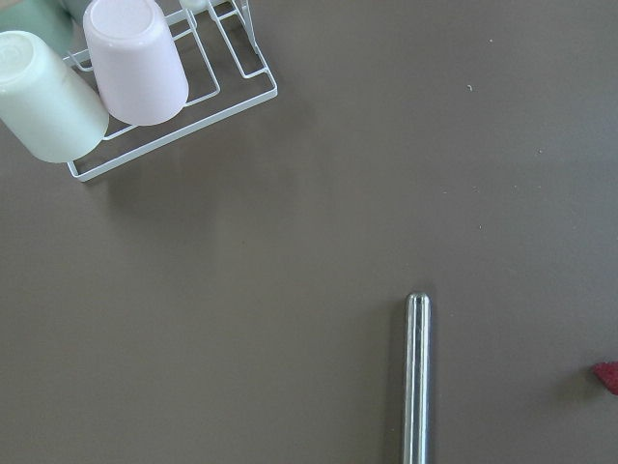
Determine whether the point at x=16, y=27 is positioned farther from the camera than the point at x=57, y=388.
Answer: No
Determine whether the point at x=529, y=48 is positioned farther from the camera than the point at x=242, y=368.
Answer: Yes
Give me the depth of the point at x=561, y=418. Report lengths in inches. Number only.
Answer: 17
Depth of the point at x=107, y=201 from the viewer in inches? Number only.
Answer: 18
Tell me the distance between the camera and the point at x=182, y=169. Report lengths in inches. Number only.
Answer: 18
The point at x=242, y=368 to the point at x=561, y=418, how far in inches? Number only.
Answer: 12
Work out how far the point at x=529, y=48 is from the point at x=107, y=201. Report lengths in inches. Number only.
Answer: 19
